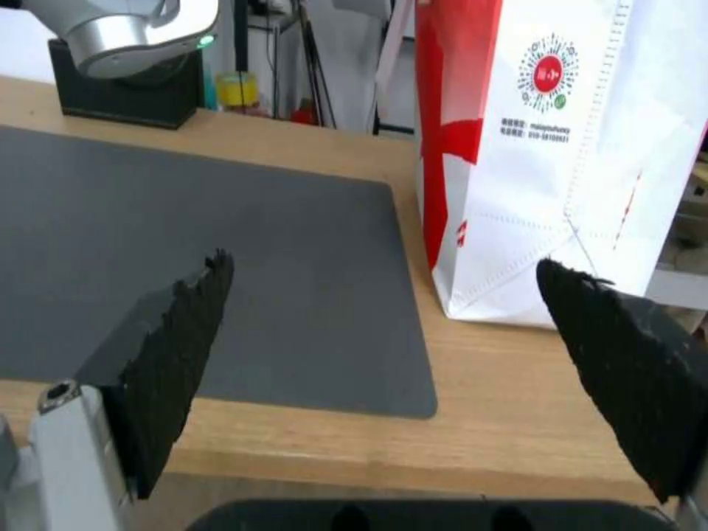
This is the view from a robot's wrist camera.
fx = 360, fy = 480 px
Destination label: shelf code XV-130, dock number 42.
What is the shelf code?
XV-130
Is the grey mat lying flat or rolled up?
Lying flat
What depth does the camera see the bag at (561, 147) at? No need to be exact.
~33 centimeters.
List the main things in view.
Paper bag, dark grey mat, wooden table, black gripper fingers, part of a robot arm, tripod-like legs
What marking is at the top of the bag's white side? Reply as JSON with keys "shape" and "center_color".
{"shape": "round code", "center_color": "red"}
